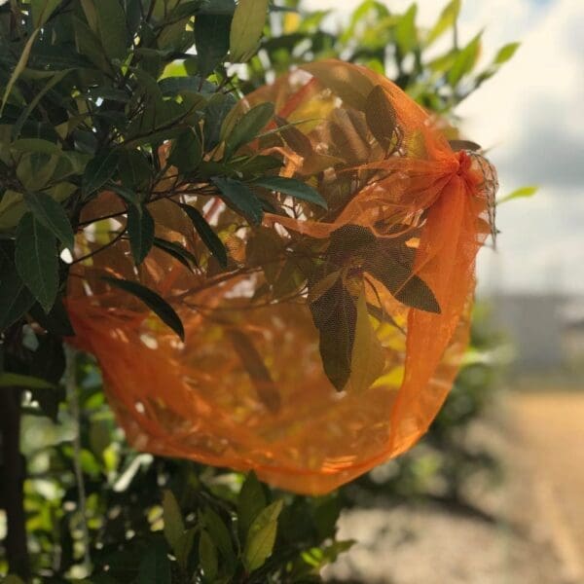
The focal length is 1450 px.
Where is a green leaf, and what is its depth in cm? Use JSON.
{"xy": [336, 331], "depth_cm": 93.3}
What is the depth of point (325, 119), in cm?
96.2
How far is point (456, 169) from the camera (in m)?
0.93
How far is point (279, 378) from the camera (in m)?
1.19
